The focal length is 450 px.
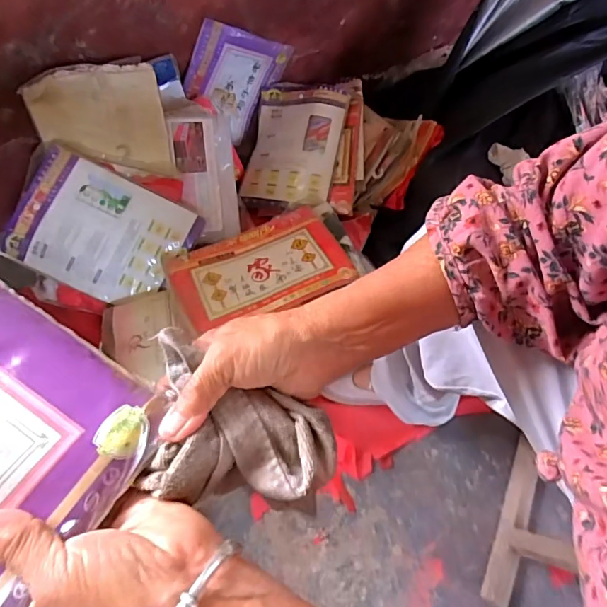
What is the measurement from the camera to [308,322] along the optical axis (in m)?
0.30

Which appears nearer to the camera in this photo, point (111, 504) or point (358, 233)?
point (111, 504)

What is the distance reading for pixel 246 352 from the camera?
282 millimetres

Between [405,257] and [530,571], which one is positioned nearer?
[405,257]

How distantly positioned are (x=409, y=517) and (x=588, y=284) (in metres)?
0.53

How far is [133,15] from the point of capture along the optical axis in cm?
70.3

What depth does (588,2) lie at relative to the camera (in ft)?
2.46

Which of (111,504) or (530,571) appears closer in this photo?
(111,504)

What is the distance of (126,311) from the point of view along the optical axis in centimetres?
80.2

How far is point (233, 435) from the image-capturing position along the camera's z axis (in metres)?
0.29

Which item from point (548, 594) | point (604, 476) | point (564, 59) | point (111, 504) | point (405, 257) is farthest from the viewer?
point (564, 59)

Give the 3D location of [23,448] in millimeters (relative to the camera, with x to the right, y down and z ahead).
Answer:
(-145, 72, 267)

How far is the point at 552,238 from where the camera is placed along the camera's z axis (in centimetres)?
28.9

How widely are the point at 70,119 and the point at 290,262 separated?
1.404 ft

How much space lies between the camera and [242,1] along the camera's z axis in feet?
2.49

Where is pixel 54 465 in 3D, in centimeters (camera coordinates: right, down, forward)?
(-12.8, 8.0, 26.6)

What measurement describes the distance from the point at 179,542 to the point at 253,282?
0.54 m

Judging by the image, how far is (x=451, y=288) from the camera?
0.31 m

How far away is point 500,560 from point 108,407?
0.61 m

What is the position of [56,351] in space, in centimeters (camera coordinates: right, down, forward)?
(-14.8, 2.5, 29.7)

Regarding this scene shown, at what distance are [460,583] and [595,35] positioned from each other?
948 mm

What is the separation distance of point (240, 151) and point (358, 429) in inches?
26.08

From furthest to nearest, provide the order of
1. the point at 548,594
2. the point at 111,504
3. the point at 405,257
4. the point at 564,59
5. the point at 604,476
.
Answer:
the point at 564,59 > the point at 548,594 > the point at 405,257 > the point at 111,504 > the point at 604,476
